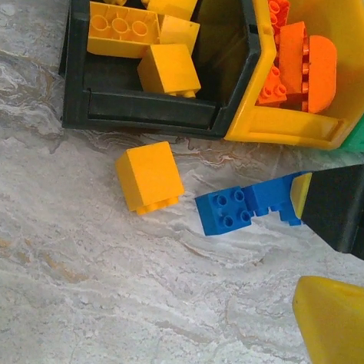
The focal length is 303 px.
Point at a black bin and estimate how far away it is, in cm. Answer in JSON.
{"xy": [143, 111], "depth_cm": 20.0}
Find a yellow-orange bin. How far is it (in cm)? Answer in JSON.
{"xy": [282, 130], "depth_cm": 23.9}
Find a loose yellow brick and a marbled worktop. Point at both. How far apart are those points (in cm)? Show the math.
Loose yellow brick: at (149, 177), depth ≈ 19.7 cm
Marbled worktop: at (5, 225), depth ≈ 19.1 cm
Offset in the image plane ≈ 9.7 cm
Depth offset = 19.7 - 19.1 = 0.6 cm
Straight-line distance = sqrt(offset in the image plane^2 + depth offset^2) = sqrt(9.7^2 + 0.6^2) = 9.7 cm
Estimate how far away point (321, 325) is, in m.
0.080
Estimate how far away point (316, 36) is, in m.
0.242
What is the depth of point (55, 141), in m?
0.214
